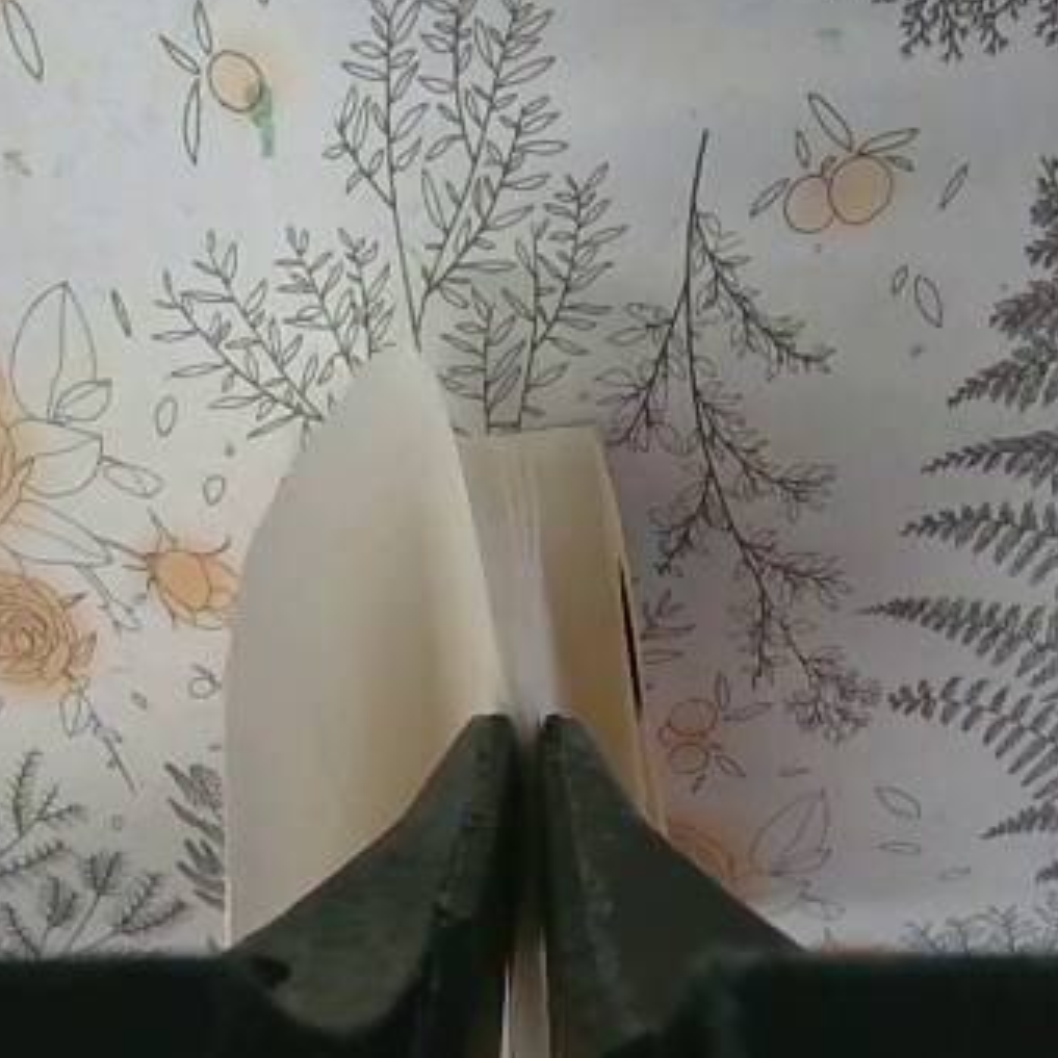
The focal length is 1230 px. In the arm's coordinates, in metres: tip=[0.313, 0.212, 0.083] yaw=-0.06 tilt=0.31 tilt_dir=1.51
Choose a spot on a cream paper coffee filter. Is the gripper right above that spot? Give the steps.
Cream paper coffee filter: at (369, 582)
Spot straight below the gripper: (519, 688)
Error right in the picture ≈ -0.024 m
Error up in the picture ≈ -0.003 m
Picture right, in the arm's axes = (cos(yaw), sin(yaw)) = (cos(-0.06), sin(-0.06)) = (0.998, -0.060)
Picture up, in the arm's axes = (-sin(yaw), cos(yaw)) = (0.060, 0.998)
Move = error right × picture right + error up × picture up = -0.024 × (0.998, -0.060) + (-0.003) × (0.060, 0.998) = (-0.024, -0.002) m
Goal = tip + move = (0.313, 0.212) + (-0.024, -0.002) = (0.289, 0.210) m
Length of the move = √((-0.024)² + (-0.002)²) = 0.024 m
Lined up (within 0.02 m)? 0.024 ≥ 0.02, so no
